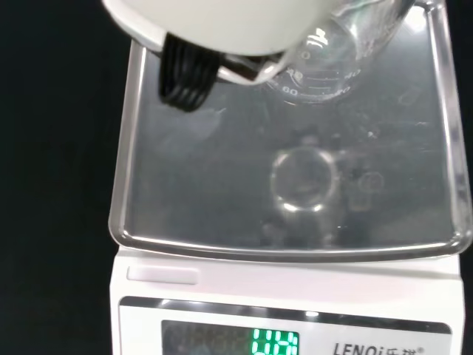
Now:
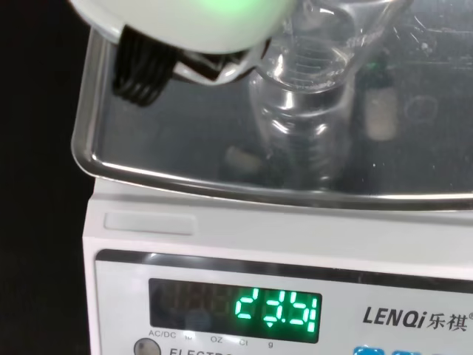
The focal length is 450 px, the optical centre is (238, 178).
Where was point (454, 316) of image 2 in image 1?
[405, 351]
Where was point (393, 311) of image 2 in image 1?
[356, 347]
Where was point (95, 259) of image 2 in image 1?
[119, 304]
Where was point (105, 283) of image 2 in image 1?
[126, 324]
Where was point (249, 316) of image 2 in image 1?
[243, 353]
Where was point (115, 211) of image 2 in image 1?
[136, 266]
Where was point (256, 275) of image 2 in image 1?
[248, 317]
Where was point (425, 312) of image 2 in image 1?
[382, 347]
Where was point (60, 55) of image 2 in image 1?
[95, 141]
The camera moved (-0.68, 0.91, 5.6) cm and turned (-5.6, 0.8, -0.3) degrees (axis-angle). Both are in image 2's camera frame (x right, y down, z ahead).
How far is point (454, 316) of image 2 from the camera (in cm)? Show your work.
Match in image 1: (405, 351)
Lens distortion: small
With the camera's turn undone = (405, 351) rotated by (5.6, -0.8, 0.3) degrees = (392, 302)
Disparity in x = 392 - 454 = -62 px
Pixels from centre = 392 - 238 = 154 px
Depth = (focal length · move right - pixels from centre · move ahead) / disparity = (450 · (-0.68) - 154 · 5.6) / (-62) = (-306 - 862.4) / (-62) = -1168.4 / (-62) = 18.8 cm
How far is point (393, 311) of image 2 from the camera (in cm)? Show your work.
Match in image 1: (356, 347)
Lens distortion: small
With the camera's turn undone = (356, 347) rotated by (5.6, -0.8, 0.3) degrees = (345, 299)
Disparity in x = 345 - 393 = -48 px
Pixels from centre = 345 - 238 = 107 px
Depth = (focal length · move right - pixels from centre · move ahead) / disparity = (450 · (-0.68) - 107 · 5.6) / (-48) = (-306 - 599.2) / (-48) = -905.2 / (-48) = 18.9 cm
